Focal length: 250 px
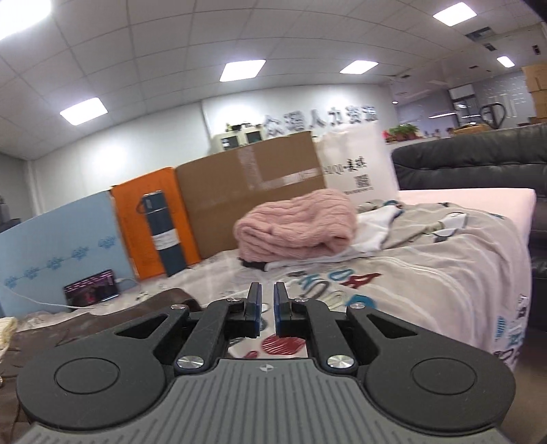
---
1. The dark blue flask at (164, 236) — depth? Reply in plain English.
The dark blue flask at (164, 236) is at a depth of 0.60 m.
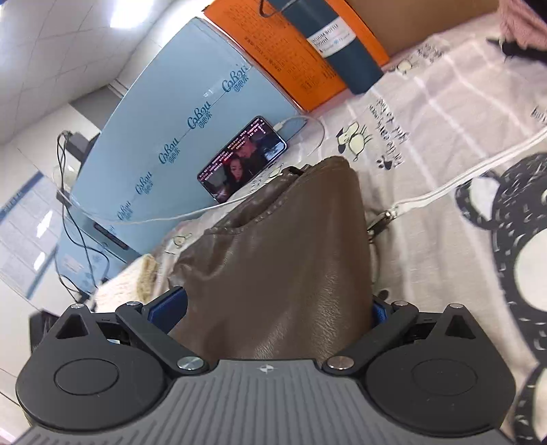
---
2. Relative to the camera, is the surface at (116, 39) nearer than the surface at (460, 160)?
no
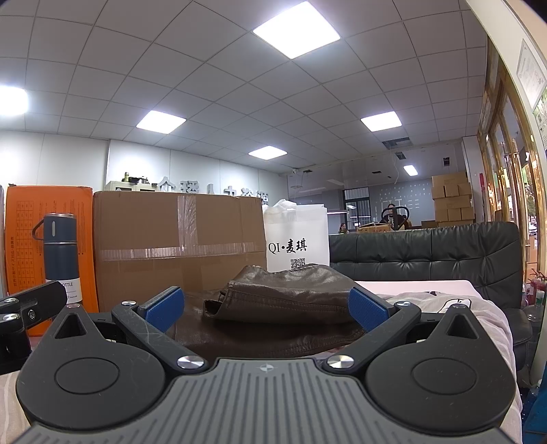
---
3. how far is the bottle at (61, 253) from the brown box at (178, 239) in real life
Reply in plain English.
Straight-line distance, the brown box at (178, 239) to the bottle at (61, 253): 0.25 m.
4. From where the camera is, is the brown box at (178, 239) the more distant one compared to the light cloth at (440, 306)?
yes
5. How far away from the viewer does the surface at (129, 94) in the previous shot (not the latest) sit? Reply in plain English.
The camera is separated from the surface at (129, 94) in the previous shot (not the latest) by 0.35 m.
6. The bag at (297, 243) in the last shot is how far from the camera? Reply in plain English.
The depth of the bag at (297, 243) in the last shot is 0.74 m.
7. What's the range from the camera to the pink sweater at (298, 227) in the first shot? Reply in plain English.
The pink sweater at (298, 227) in the first shot appears at a camera distance of 0.44 m.
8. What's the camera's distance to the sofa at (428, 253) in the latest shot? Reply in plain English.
The image puts the sofa at (428, 253) in the latest shot at a depth of 1.33 m.
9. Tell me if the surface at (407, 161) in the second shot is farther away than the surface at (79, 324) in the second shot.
yes
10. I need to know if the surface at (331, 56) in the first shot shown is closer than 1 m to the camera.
no
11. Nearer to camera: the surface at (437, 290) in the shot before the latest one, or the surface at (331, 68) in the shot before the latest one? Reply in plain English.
Of the surface at (437, 290) in the shot before the latest one and the surface at (331, 68) in the shot before the latest one, the lower depth value goes to the surface at (437, 290) in the shot before the latest one.
